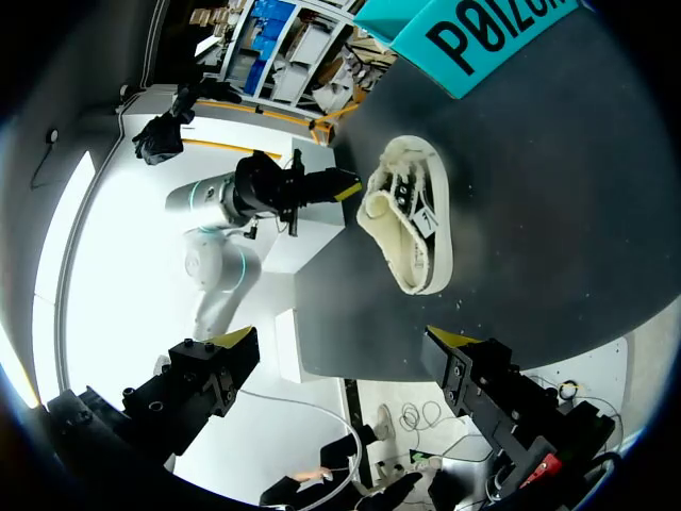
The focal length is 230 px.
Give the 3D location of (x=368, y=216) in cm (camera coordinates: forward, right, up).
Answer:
(31.4, 3.8, 5.1)

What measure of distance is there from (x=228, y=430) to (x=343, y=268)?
5.077 ft

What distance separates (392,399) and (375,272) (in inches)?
51.01

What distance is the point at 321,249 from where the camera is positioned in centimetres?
65.0

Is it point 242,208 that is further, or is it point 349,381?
point 349,381

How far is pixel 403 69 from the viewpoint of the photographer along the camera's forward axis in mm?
383

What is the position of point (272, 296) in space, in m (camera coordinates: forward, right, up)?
(1.629, -0.522, -0.329)

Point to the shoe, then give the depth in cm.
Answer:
[412,229], 26.7 cm

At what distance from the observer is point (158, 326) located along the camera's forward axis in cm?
109.5

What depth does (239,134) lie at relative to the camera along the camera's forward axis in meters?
1.831

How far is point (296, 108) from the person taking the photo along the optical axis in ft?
6.771

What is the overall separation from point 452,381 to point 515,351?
0.672 feet

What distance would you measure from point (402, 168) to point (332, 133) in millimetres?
2246

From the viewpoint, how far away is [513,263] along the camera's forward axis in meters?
0.208

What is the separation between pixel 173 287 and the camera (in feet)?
4.103

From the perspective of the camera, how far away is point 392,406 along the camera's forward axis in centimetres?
125.4

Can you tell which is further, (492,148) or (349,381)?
(349,381)

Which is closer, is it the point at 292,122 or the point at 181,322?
the point at 181,322
